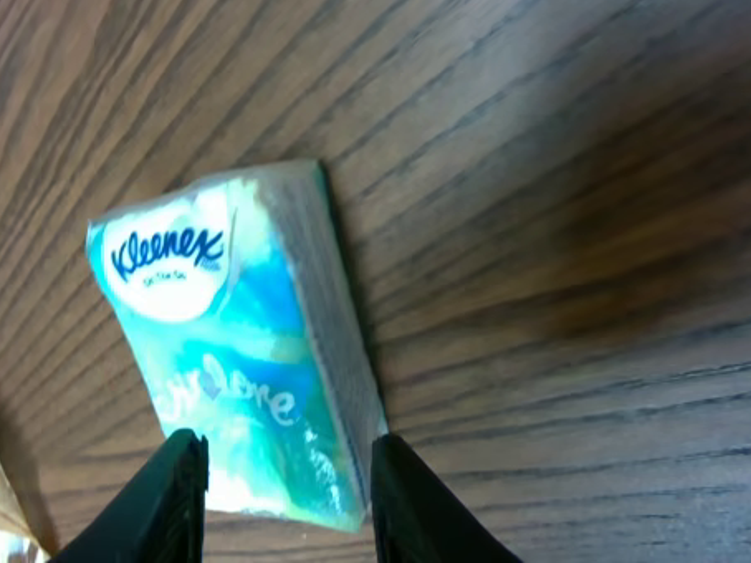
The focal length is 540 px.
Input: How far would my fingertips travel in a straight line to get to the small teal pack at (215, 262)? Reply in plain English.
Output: From the fingertips, the distance to the small teal pack at (215, 262) comes to 3.9 cm.
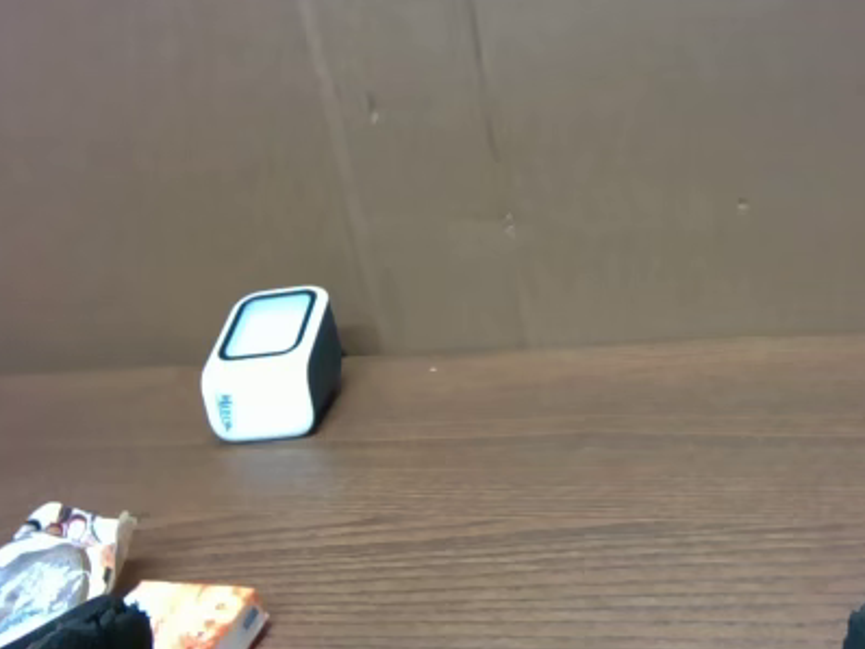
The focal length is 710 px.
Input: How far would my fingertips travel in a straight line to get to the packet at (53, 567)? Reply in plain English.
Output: From the fingertips, the distance to the packet at (53, 567) comes to 40.3 cm.
